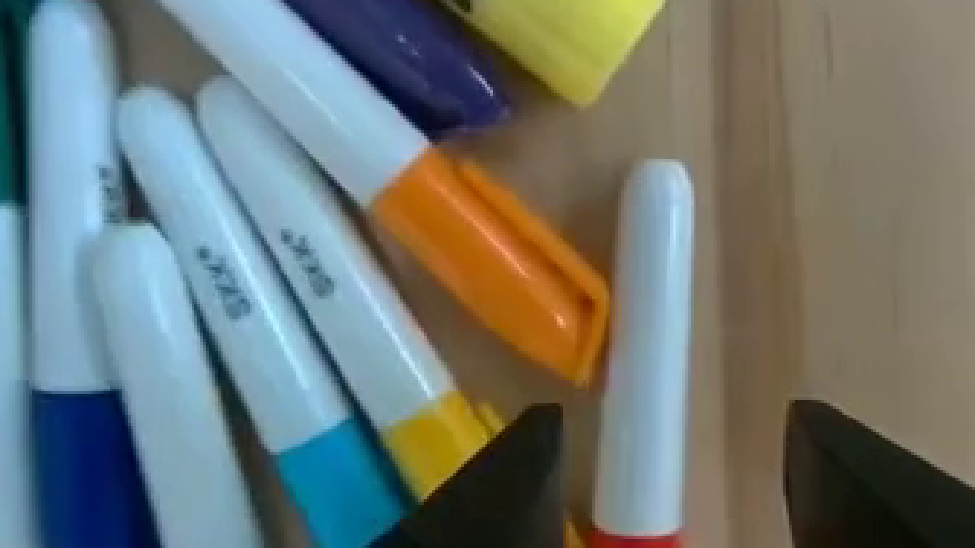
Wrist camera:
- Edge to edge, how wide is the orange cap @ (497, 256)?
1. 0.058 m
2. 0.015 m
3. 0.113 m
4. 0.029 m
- 2.
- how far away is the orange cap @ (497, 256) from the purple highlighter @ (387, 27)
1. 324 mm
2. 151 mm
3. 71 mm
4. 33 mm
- 4.
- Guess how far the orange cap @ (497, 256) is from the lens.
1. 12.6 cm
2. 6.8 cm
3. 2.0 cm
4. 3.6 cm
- 1.
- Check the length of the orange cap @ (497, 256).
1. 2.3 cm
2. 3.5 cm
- 2.
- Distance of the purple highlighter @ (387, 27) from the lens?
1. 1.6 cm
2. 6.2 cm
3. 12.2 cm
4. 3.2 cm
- 3.
